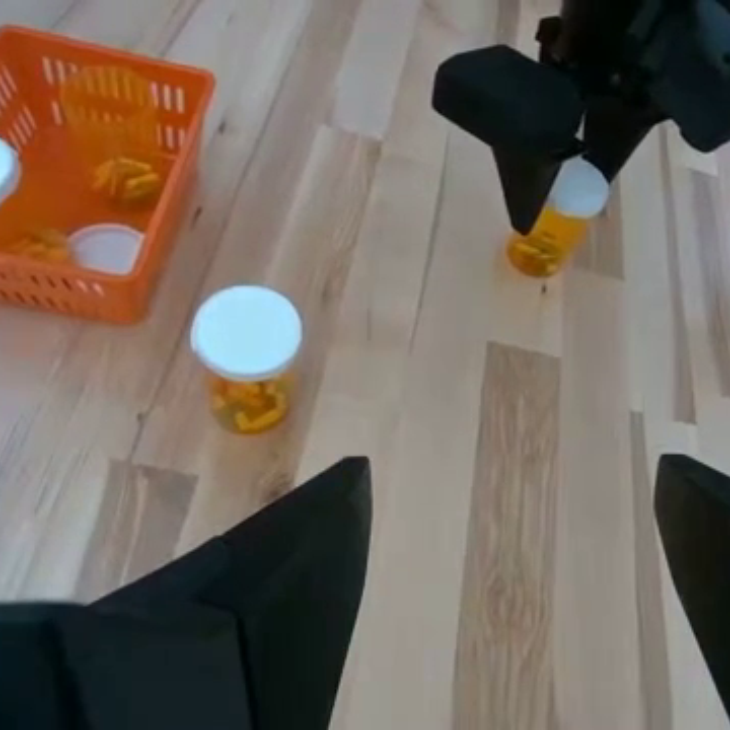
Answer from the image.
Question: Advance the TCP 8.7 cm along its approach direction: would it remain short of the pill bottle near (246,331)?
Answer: Yes.

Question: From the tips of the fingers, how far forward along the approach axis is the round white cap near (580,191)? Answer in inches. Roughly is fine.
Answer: 11 in ahead.

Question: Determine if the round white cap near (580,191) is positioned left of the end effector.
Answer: No.

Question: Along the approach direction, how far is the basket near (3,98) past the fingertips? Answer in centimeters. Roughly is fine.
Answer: Roughly 28 cm ahead of the tips.

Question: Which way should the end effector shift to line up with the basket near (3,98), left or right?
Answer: From what I can see, left.

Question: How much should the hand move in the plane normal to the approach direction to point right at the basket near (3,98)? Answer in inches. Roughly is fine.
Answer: Go 10 in to the left and 3 in up.

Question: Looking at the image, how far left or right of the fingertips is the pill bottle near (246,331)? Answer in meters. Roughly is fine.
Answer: 0.10 m to the left, roughly.

